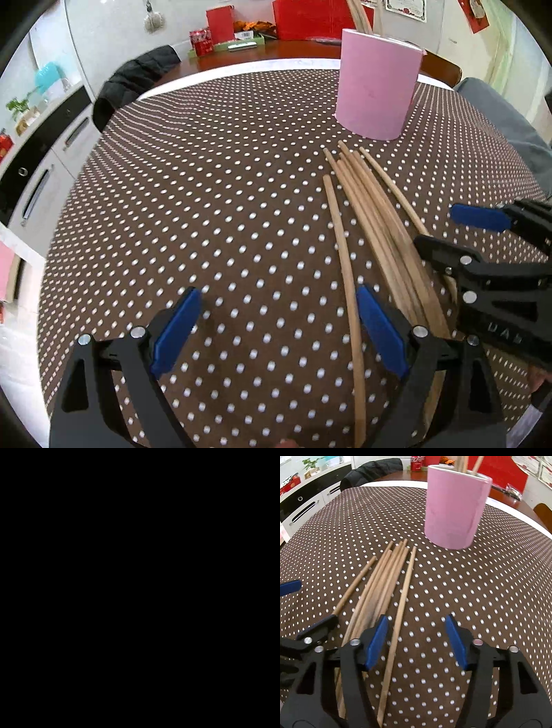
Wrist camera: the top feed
Which object, the brown white-dotted tablecloth at pixel (207, 207) or the point at (359, 378), has more distance to the camera?
Answer: brown white-dotted tablecloth at pixel (207, 207)
What is the true 3D distance from the point at (297, 356) to the brown white-dotted tablecloth at pixel (207, 207)? I need it in metres. Leave out the unit.
Answer: 0.124
Relative to the camera, is the point at (297, 356) farther off than the point at (439, 119)? Answer yes or no.
Answer: No.
